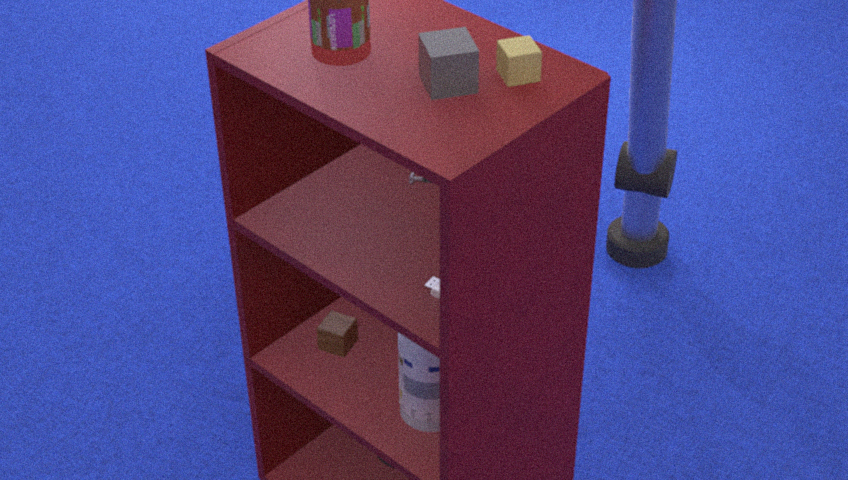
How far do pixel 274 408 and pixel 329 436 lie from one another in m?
0.112

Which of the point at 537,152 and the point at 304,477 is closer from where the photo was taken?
the point at 537,152

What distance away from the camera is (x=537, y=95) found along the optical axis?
110.0 centimetres

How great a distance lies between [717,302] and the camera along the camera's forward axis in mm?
1733

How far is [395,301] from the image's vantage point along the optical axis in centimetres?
117.5

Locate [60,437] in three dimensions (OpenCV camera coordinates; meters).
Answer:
(-0.422, 0.229, 1.556)

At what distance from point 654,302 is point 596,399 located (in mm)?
198

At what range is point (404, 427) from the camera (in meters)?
1.303

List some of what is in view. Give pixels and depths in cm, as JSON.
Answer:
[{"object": "block", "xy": [337, 333], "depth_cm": 136.4}]

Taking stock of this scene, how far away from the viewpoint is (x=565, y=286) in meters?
1.226

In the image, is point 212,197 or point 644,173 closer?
point 644,173

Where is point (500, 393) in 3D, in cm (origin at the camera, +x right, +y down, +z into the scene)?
(7.0, 14.0, 122.0)

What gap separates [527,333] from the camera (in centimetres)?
120.9

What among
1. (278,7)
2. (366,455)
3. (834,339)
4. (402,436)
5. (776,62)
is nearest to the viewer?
(402,436)

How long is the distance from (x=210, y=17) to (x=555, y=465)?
1.238m

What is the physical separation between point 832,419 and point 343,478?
1.891ft

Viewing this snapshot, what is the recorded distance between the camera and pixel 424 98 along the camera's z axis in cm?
109.8

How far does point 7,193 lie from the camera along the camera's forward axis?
1.930 m
